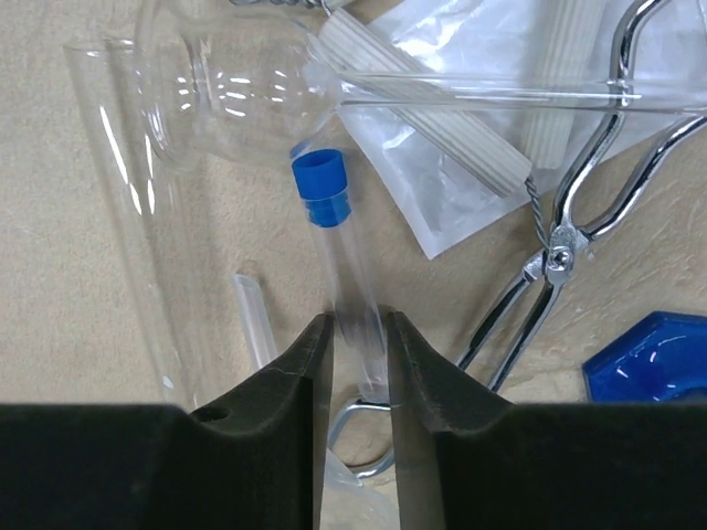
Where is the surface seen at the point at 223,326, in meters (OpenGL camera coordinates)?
(-0.041, -0.019, -0.153)

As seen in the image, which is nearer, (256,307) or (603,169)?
(603,169)

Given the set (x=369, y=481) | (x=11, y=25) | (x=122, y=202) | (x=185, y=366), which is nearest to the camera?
(x=11, y=25)

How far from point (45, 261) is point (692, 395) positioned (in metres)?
0.20

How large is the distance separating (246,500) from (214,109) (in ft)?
0.31

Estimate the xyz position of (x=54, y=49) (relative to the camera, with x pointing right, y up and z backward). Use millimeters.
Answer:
(-68, 50, -111)

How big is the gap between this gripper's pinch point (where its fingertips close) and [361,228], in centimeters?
3.2

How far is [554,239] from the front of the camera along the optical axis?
0.13 metres

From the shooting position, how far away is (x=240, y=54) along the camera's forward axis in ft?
0.37

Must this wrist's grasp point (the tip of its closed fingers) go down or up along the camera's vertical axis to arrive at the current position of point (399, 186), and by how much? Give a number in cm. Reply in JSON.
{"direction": "up", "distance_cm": 3.8}

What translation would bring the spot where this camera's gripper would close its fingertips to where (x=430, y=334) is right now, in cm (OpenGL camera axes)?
(2.3, -0.5, -0.4)

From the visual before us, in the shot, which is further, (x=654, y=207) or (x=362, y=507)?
(x=362, y=507)

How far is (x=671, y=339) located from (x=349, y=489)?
13.3 cm

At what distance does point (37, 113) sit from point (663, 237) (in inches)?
6.72

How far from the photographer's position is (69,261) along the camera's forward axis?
14.0 centimetres

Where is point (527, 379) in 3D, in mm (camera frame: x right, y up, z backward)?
(61, -40, -165)

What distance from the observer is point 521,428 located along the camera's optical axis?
0.03 m

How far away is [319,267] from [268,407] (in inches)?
2.70

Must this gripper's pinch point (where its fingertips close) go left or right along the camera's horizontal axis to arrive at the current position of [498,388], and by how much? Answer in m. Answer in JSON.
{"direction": "right", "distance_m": 0.047}

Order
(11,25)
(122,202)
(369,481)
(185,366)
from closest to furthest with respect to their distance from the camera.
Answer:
(11,25) → (122,202) → (185,366) → (369,481)

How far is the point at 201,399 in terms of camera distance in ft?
0.56

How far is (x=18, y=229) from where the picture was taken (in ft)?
0.44

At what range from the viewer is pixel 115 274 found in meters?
0.14

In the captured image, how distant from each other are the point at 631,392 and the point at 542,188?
0.09m

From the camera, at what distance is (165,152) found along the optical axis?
124 mm

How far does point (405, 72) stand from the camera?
108 millimetres
